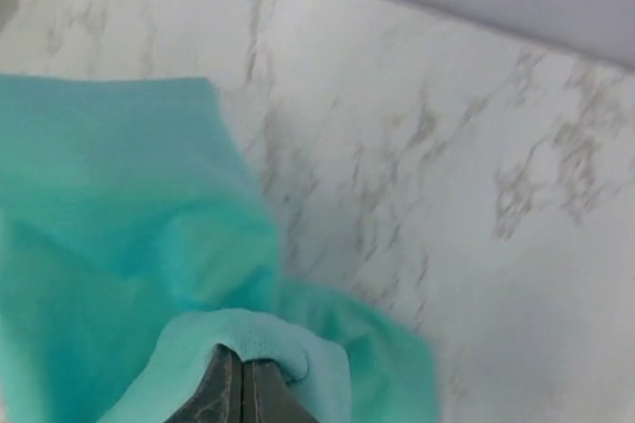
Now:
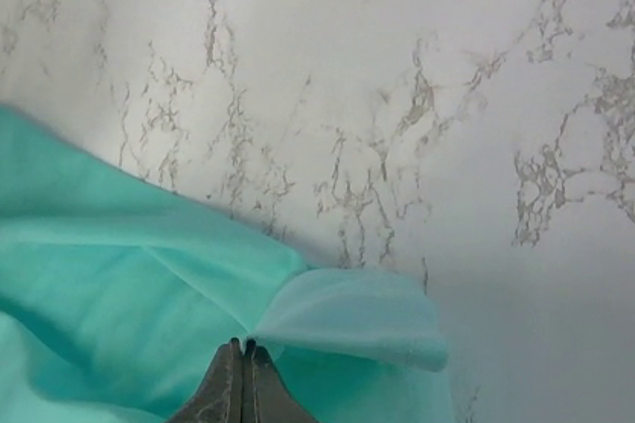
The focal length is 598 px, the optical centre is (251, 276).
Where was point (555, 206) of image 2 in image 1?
[524, 211]
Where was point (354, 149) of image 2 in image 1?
[371, 158]
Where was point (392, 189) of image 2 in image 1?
[400, 191]
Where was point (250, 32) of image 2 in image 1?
[286, 60]
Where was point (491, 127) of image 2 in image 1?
[478, 150]
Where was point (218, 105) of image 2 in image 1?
[255, 115]
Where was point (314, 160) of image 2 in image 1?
[337, 165]
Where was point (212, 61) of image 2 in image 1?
[251, 79]
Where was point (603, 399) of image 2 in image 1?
[556, 352]
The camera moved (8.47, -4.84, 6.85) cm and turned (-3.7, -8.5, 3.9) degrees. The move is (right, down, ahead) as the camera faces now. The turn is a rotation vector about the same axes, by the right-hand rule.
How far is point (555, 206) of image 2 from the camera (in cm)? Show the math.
Same point in image 1: (524, 211)
Lens distortion: small
Corrected for the turn = (524, 211) rotated by (3.7, 8.5, -3.9) degrees = (636, 141)
Parallax in x = 636 - 555 = 81 px
Pixels from centre = 636 - 251 = 385 px
Depth = (focal length * move right - pixels from centre * move ahead) / parallax = (598 * 8.47 - 385 * 6.85) / 81 = (5065.06 - 2637.25) / 81 = 2427.81 / 81 = 30.0 cm
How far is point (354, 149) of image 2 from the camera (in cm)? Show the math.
Same point in image 1: (371, 158)
Lens distortion: small
Corrected for the turn = (371, 158) rotated by (3.7, 8.5, -3.9) degrees = (459, 100)
Parallax in x = 459 - 354 = 105 px
Pixels from centre = 459 - 251 = 208 px
Depth = (focal length * move right - pixels from centre * move ahead) / parallax = (598 * 8.47 - 208 * 6.85) / 105 = (5065.06 - 1424.8) / 105 = 3640.26 / 105 = 34.7 cm
